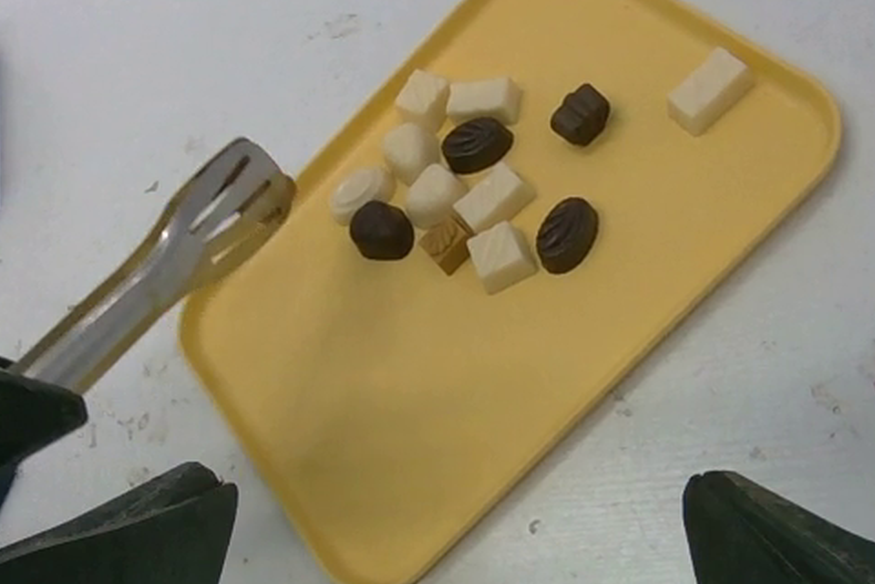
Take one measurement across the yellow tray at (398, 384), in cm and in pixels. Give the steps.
Real span ≈ 30.9 cm
Edges: (261, 472), (712, 20)
Apparent span = √((712 - 261)² + (472 - 20)²) = 639 px
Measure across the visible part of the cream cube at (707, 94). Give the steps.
Real span ≈ 3.7 cm
Edges: (680, 123), (740, 60)
Apparent span = √((740 - 680)² + (123 - 60)²) = 87 px
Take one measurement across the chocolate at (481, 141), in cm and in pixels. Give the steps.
Real span ≈ 3.5 cm
Edges: (445, 160), (507, 129)
Apparent span = √((507 - 445)² + (160 - 129)²) = 69 px
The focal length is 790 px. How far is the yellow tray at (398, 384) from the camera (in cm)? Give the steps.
Depth = focal length × real span / apparent span = 790 × 30.9 / 639 = 38.2 cm
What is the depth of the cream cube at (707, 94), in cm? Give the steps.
Depth = focal length × real span / apparent span = 790 × 3.7 / 87 = 33.6 cm
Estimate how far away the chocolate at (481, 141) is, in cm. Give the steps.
Depth = focal length × real span / apparent span = 790 × 3.5 / 69 = 40.1 cm
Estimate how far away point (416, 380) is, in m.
0.386
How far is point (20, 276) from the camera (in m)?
0.541
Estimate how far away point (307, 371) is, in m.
0.415
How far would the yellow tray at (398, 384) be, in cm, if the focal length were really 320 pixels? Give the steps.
Depth = focal length × real span / apparent span = 320 × 30.9 / 639 = 15.5 cm
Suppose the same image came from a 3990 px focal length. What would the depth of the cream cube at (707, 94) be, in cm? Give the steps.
Depth = focal length × real span / apparent span = 3990 × 3.7 / 87 = 169.7 cm
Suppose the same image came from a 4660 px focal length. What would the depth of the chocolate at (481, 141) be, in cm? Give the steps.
Depth = focal length × real span / apparent span = 4660 × 3.5 / 69 = 236.4 cm
